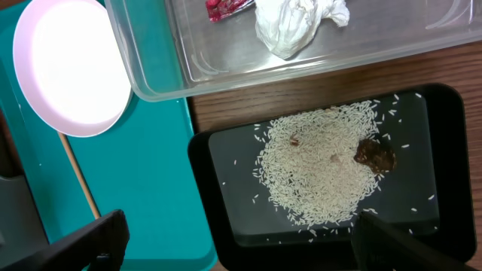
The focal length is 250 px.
**Question:** Gripper-to-white tissue alignment offset, please. Measure in mm.
**Answer:** right: 43, up: 75

